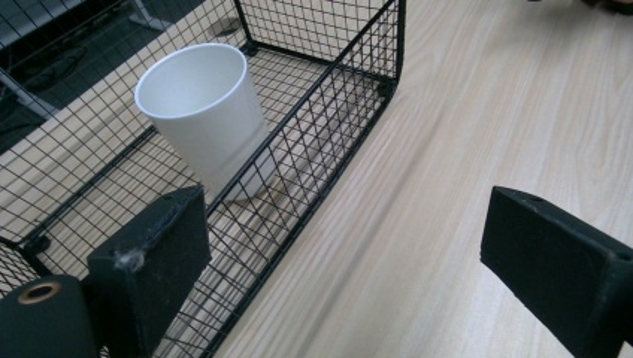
Estimate depth: point [502, 312].
Around 20.3 centimeters.
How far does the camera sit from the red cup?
I can't answer that: there isn't a red cup in the photo.
